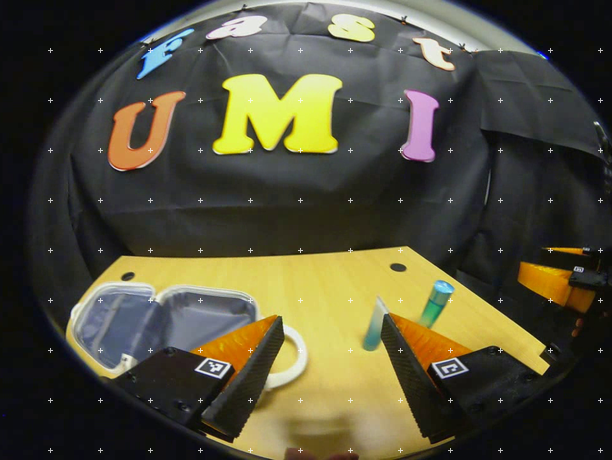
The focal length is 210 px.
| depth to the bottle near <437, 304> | 24.0 cm |
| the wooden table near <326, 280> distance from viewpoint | 48.0 cm |
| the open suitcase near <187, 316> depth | 31.3 cm |
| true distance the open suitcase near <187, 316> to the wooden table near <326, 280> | 33.7 cm |
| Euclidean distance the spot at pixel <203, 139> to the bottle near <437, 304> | 66.4 cm |
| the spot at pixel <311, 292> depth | 43.5 cm |
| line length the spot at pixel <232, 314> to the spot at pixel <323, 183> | 42.2 cm |
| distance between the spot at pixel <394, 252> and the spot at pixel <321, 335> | 42.2 cm |
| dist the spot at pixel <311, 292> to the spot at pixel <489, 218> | 73.1 cm |
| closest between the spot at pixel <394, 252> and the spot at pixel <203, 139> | The spot at pixel <203, 139> |
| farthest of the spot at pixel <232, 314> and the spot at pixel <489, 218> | The spot at pixel <489, 218> |
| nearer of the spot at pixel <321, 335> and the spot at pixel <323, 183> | The spot at pixel <321, 335> |
